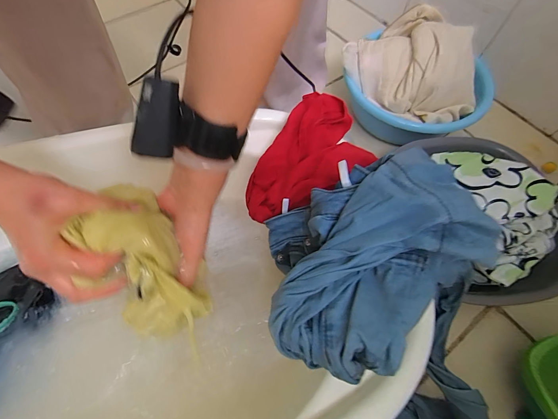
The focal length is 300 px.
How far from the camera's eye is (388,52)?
592 mm

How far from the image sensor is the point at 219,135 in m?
0.27

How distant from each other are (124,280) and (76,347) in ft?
0.77

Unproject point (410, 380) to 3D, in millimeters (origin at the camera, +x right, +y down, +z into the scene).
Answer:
(127, 165, 290)

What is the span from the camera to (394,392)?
11.26 inches

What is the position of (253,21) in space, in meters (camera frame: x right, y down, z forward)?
(-0.019, -0.144, 0.224)

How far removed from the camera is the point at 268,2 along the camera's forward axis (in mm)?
216

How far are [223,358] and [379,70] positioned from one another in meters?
0.59

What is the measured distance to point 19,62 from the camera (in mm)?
422

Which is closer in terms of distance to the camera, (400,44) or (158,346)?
(158,346)

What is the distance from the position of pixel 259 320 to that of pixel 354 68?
528 mm

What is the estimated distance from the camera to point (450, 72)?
56.5 centimetres

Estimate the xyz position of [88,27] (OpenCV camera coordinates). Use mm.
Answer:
(-314, -301, 483)

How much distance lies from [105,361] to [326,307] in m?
0.34

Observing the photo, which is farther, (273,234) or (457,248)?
(273,234)

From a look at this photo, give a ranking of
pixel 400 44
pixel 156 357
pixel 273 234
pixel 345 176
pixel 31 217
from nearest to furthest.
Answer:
pixel 31 217
pixel 345 176
pixel 273 234
pixel 156 357
pixel 400 44

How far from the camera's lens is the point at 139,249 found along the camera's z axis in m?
0.26

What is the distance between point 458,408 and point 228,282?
1.199ft

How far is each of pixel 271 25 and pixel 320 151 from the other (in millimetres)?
173

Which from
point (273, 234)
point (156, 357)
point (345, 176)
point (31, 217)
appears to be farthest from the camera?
point (156, 357)

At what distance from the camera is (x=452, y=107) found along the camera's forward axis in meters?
0.58

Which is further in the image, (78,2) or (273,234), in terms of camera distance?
(78,2)

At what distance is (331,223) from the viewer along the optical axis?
0.951 feet
